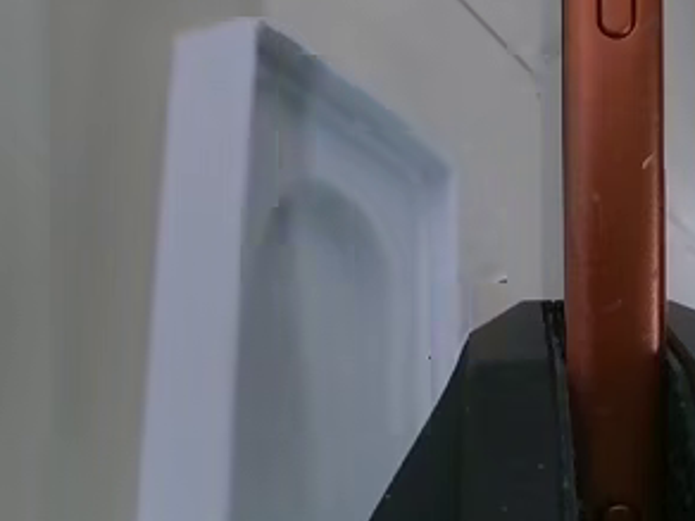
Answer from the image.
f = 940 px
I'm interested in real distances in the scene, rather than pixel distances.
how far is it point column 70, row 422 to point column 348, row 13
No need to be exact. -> approximately 15 cm
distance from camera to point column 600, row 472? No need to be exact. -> approximately 8 cm
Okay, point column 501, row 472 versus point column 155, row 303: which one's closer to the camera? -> point column 501, row 472
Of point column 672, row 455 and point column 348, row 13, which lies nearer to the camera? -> point column 672, row 455
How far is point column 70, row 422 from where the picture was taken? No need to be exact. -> approximately 17 cm
